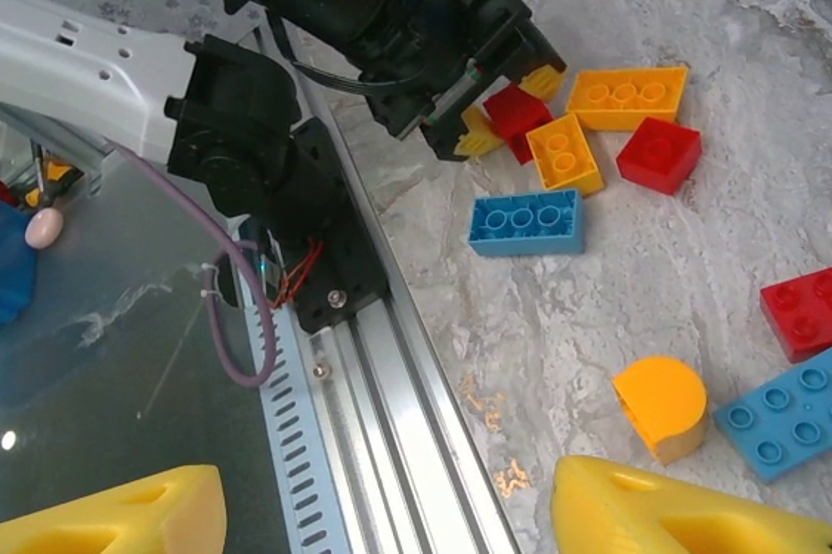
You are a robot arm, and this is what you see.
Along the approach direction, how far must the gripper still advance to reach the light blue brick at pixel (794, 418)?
116 mm.

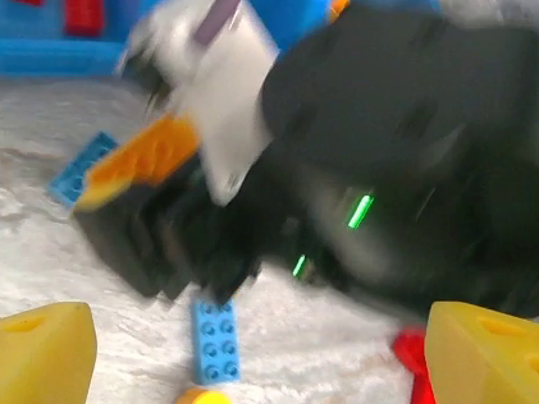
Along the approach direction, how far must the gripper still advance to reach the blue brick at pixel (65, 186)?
266 mm.

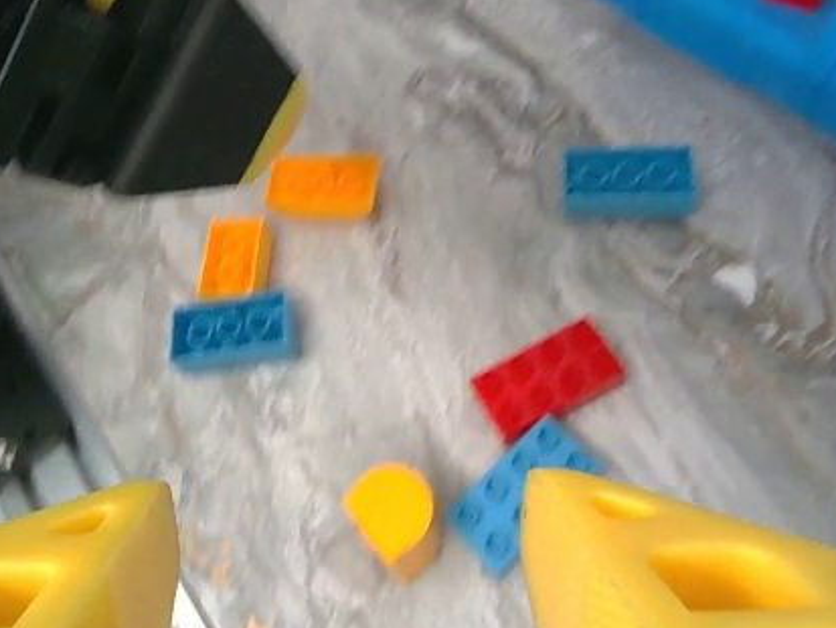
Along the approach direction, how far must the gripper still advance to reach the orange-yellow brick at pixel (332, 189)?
336 mm.

